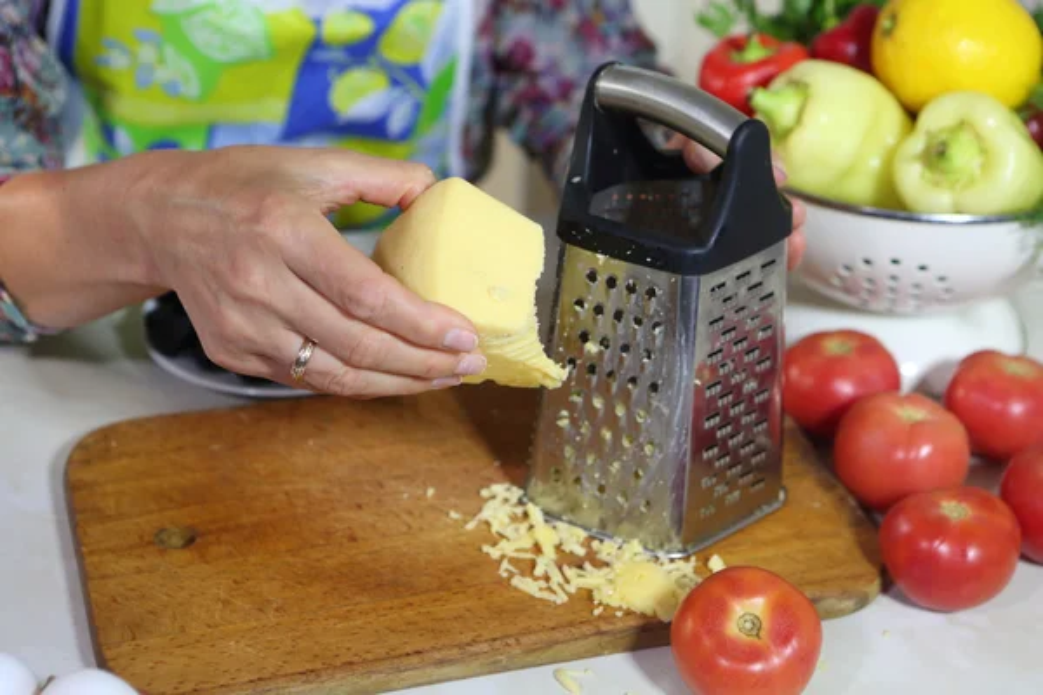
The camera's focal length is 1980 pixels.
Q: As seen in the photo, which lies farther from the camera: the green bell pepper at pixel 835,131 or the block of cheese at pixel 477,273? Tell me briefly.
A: The green bell pepper, by depth.
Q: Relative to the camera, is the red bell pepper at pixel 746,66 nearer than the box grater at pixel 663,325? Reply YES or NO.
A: NO
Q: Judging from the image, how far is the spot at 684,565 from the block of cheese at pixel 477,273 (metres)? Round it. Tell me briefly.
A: Approximately 0.19 metres.
